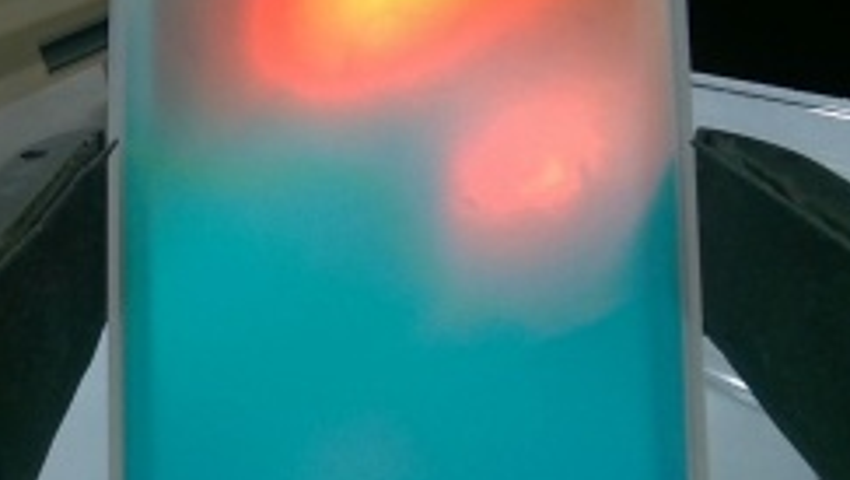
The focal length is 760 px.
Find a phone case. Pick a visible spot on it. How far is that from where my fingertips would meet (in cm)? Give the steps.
Where the fingertips would meet: at (380, 179), depth ≈ 11.4 cm
Phone case: at (404, 317), depth ≈ 8.3 cm
Forward = object depth - fingertip depth = 8.3 - 11.4 = -3.1 cm
Right of the fingertips ≈ 0.0 cm
Down from the fingertips ≈ 1.3 cm
Straight-line distance = √(forward² + right² + down²) = √((-3.1)² + 0.0² + 1.3²) = 3.4 cm
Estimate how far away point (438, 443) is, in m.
0.081
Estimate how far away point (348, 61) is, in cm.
8.9
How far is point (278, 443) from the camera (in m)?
0.081
